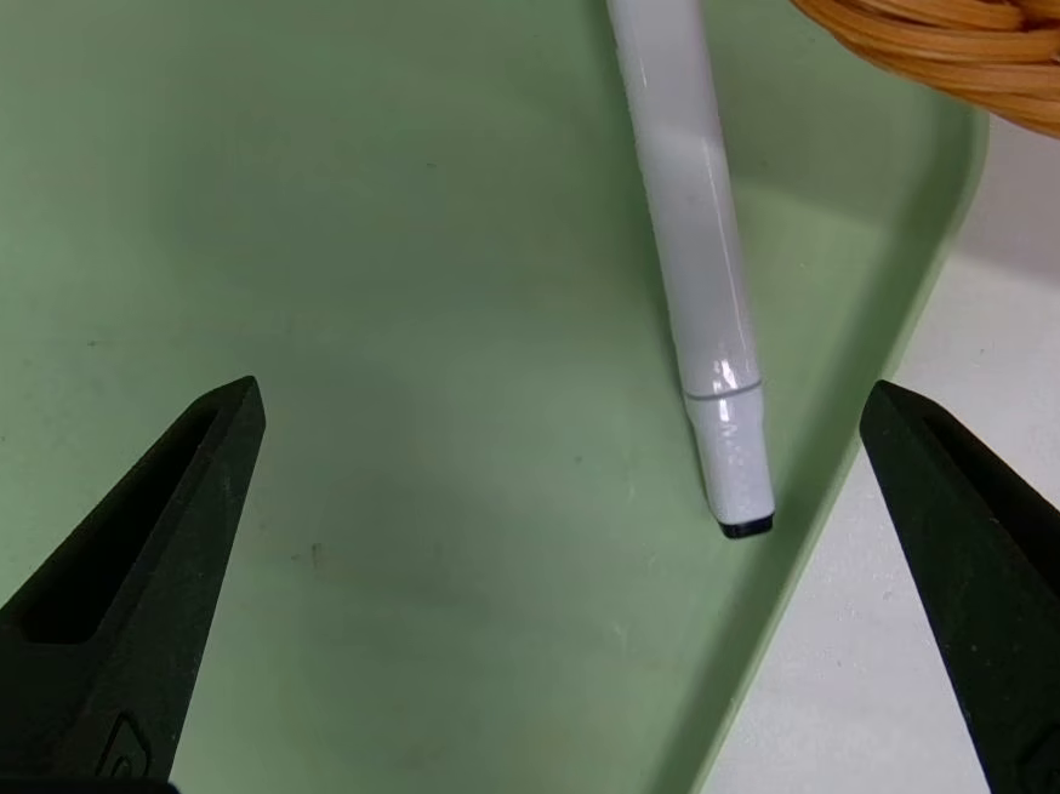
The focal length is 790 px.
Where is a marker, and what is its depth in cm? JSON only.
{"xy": [696, 267], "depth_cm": 15.1}
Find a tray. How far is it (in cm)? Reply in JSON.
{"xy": [73, 243], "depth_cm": 16.9}
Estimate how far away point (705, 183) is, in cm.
14.5
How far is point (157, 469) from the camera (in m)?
0.097
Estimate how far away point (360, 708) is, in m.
0.203
